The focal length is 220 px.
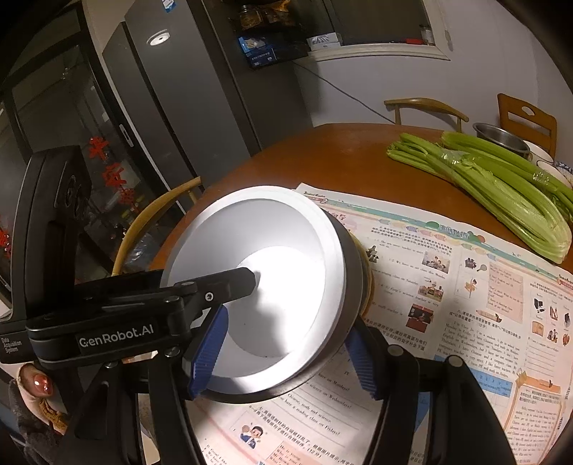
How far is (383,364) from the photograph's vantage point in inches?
2.61

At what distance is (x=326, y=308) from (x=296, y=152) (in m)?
0.501

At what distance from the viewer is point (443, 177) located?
0.295 m

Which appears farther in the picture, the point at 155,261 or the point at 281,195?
the point at 155,261

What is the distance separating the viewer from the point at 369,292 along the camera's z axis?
7.14 inches

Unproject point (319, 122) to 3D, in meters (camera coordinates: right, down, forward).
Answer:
(0.231, -0.834, 1.245)

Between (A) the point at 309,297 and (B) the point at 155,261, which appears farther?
(B) the point at 155,261

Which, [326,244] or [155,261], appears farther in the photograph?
[155,261]

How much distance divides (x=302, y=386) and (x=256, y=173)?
44.0 cm

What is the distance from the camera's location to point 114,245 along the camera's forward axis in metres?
1.282

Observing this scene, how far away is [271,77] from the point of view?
2.796 feet

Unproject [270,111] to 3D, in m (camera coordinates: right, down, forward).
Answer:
(-0.066, -0.676, 0.917)

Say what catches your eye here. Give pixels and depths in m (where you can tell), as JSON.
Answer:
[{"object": "metal bowl", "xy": [501, 138]}, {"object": "newspaper", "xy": [447, 286], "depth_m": 0.184}]

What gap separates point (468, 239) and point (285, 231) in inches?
9.76

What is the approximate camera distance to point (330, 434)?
13.1cm

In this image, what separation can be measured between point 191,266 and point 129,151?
1664 mm

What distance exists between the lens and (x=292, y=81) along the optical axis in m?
1.003

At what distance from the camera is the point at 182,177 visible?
1.251m
